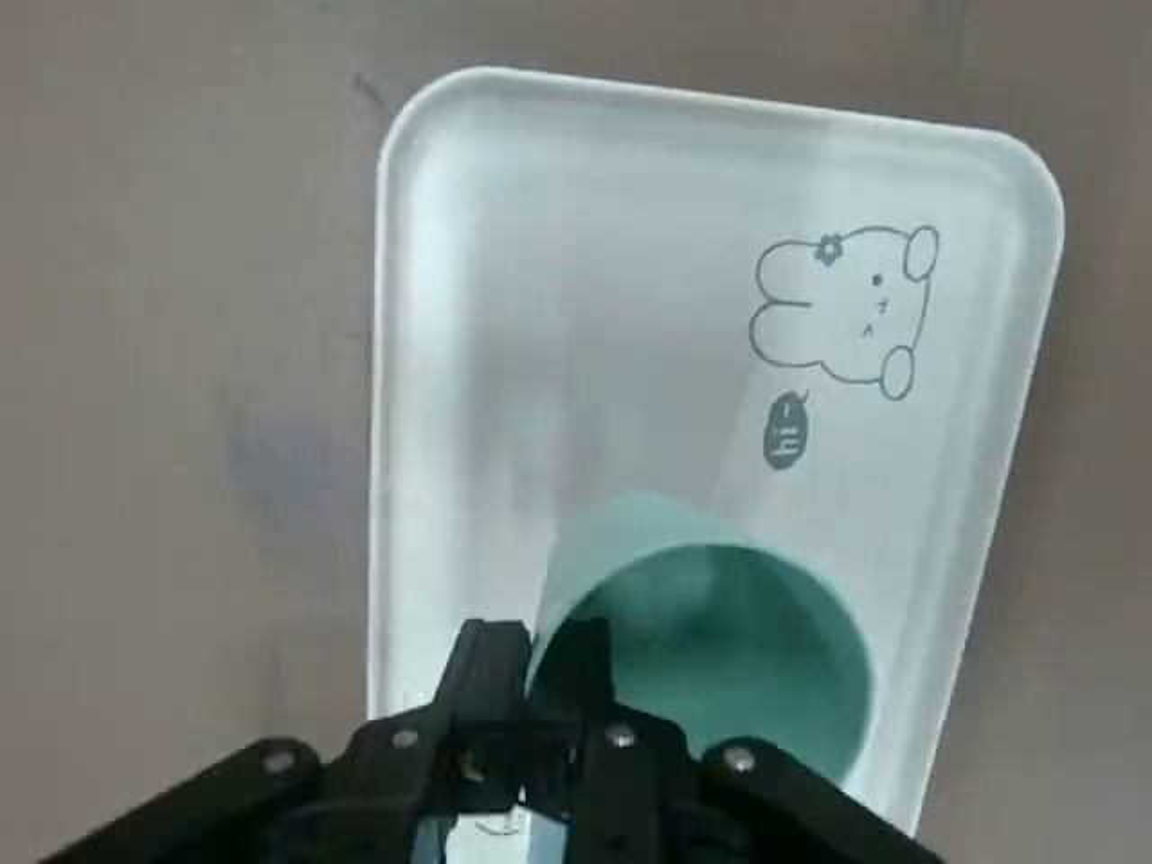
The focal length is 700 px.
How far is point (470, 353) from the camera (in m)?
0.23
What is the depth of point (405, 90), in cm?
20.9
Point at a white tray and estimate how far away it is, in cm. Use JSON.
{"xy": [589, 242], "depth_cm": 22.3}
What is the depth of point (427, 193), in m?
0.21
